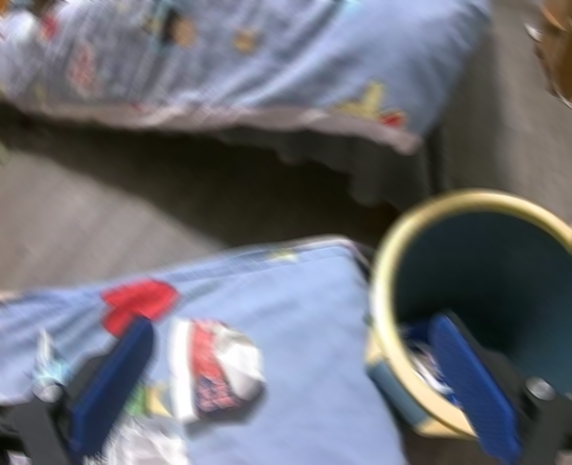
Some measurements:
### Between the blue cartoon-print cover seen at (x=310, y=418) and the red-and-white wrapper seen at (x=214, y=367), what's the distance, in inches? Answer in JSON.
{"estimate_in": 3.5}

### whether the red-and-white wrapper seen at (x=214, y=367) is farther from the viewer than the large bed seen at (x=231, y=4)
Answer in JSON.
{"estimate": false}

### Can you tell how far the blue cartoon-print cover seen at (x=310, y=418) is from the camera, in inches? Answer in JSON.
{"estimate_in": 9.9}

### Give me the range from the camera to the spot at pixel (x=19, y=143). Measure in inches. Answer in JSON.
{"estimate_in": 47.5}

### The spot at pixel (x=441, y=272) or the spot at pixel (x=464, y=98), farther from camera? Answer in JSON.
{"estimate": "spot at pixel (x=464, y=98)"}

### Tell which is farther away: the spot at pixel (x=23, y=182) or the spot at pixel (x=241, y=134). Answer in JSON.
{"estimate": "spot at pixel (x=23, y=182)"}

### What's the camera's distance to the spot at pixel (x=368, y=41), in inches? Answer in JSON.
{"estimate_in": 11.4}

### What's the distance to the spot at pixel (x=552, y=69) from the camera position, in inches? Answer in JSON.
{"estimate_in": 35.2}

